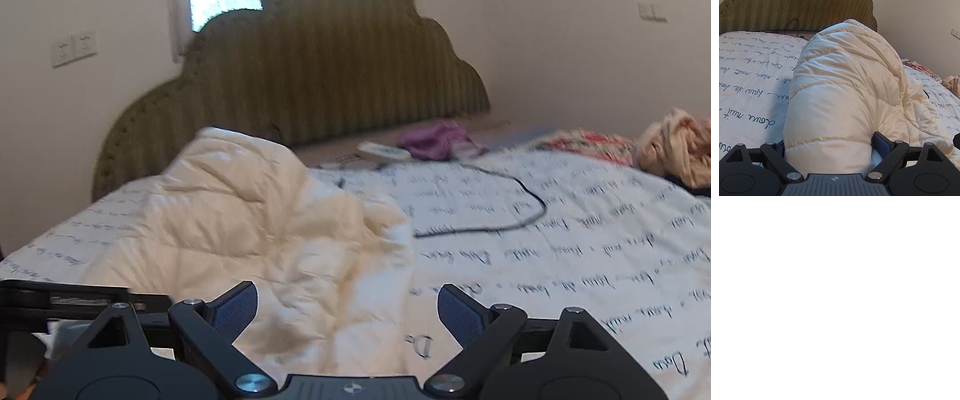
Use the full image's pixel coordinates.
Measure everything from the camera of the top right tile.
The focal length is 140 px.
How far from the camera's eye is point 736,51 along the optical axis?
34.3 centimetres

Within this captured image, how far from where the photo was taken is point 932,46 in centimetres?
151.0

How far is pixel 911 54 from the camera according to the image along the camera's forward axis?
1.74m

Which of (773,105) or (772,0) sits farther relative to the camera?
(772,0)

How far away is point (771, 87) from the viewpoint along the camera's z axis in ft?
0.85

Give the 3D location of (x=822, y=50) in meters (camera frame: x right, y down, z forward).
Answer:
(-0.022, -0.062, 0.173)

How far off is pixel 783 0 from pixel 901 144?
1.00 meters

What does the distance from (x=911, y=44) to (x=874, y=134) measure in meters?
2.01

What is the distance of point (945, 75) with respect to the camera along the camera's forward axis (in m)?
1.50

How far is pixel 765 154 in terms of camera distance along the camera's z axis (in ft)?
0.24

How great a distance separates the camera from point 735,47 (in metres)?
0.36

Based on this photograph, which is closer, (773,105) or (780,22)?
(773,105)

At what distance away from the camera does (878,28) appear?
1910 mm

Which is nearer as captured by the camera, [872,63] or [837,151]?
[837,151]

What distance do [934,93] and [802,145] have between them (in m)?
0.61

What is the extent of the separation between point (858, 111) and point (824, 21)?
1186 millimetres

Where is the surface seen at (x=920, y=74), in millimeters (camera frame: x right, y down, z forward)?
(441, -132, 661)
